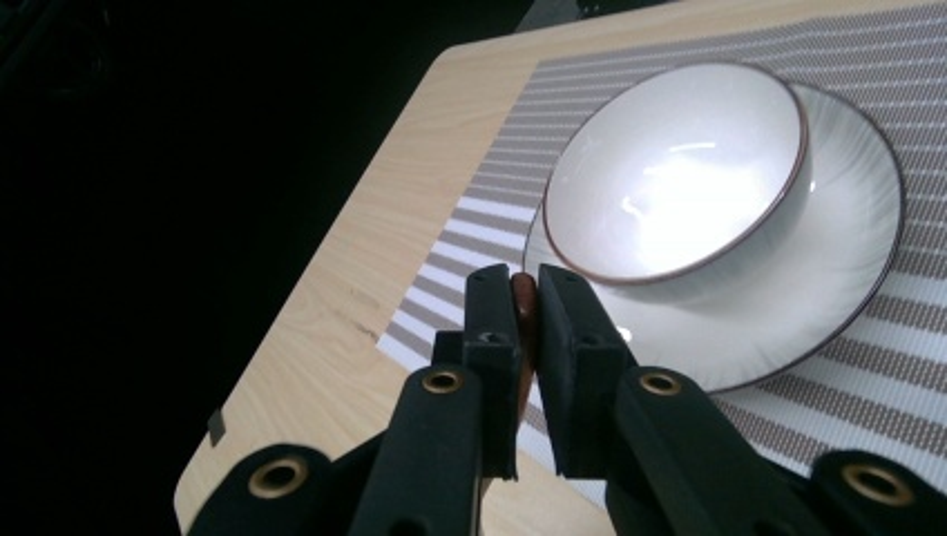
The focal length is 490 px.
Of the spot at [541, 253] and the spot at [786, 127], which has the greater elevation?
spot at [786, 127]
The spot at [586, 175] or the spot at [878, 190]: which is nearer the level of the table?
spot at [878, 190]
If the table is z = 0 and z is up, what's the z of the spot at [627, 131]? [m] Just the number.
0.062
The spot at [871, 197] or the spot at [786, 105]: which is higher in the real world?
spot at [786, 105]
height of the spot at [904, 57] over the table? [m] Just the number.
0.000
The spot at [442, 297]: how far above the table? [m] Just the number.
0.000
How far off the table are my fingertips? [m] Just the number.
0.162
